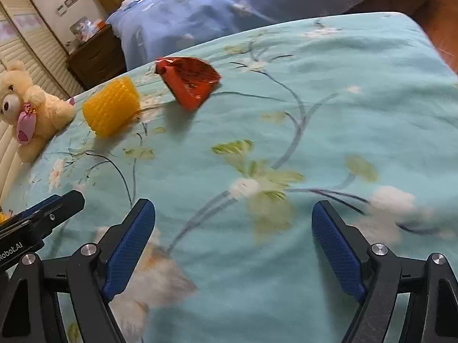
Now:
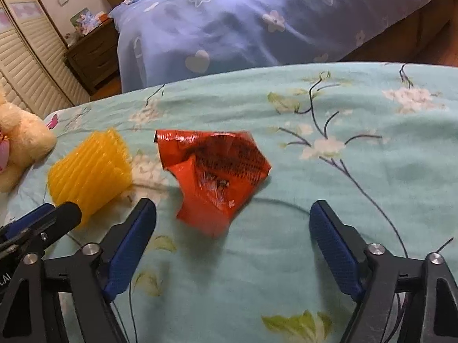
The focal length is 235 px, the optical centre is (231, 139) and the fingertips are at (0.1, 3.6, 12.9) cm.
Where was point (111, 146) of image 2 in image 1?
[128, 85]
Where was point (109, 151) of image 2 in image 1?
[130, 88]
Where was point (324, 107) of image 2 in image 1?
[257, 48]
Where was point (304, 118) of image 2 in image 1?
[245, 54]
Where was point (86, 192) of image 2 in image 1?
[114, 114]
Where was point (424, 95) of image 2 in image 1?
[331, 31]
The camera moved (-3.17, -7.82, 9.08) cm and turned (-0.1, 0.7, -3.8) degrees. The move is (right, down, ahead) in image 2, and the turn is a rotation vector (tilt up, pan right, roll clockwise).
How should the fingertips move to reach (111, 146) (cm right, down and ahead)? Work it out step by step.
Same point in image 1: (128, 85)
Lens distortion: too large to triangulate
Estimated depth ≈ 15.4 cm
Right of the camera ≈ -8.7 cm
Down from the camera ≈ 0.4 cm
From the fingertips = (right, down, depth) - fingertips = (-8.7, 0.4, 15.4) - (0.1, 3.6, 12.9) = (-8.8, -3.2, 2.5) cm
Would the fingertips close on that exact spot? no
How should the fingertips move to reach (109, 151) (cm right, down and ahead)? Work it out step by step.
Same point in image 1: (130, 88)
Lens distortion: too large to triangulate
Estimated depth ≈ 14.9 cm
Right of the camera ≈ -8.5 cm
Down from the camera ≈ 0.8 cm
From the fingertips = (right, down, depth) - fingertips = (-8.5, 0.8, 14.9) - (0.1, 3.6, 12.9) = (-8.6, -2.8, 2.0) cm
Would the fingertips close on that exact spot? no
